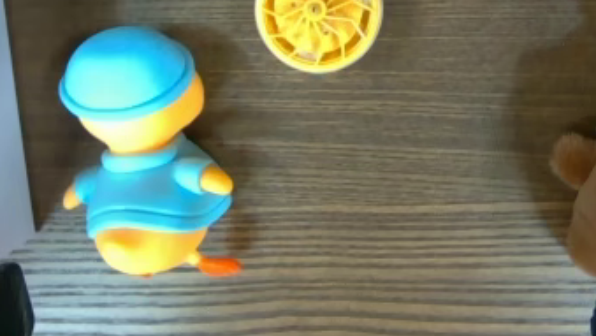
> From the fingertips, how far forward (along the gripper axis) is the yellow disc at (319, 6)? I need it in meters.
Along the tool axis, the yellow disc at (319, 6) sits beyond the tool tip by 0.150 meters.
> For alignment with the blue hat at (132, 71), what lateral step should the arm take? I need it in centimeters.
The lateral move that lines the hand up with the blue hat at (132, 71) is 7.1 centimeters to the left.
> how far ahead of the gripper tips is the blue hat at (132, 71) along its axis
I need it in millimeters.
Projected onto the approach axis, the distance from the fingertips to the blue hat at (132, 71) comes to 129 millimeters.
